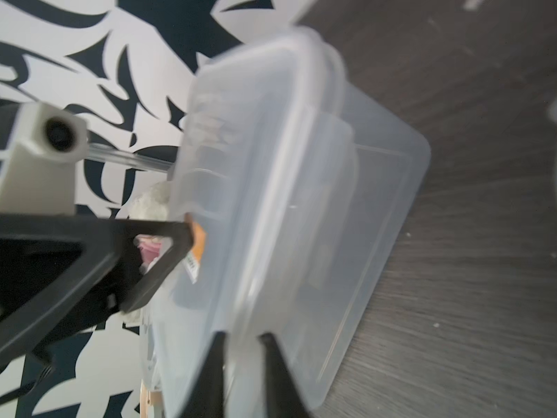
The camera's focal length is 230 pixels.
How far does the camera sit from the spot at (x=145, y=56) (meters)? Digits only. 0.352
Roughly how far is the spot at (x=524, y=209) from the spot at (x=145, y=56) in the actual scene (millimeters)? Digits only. 457
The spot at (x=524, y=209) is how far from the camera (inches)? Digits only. 4.6
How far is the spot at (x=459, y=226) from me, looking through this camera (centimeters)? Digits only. 13.3
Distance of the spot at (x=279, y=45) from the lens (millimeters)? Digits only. 87
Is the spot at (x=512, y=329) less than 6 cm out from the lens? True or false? False
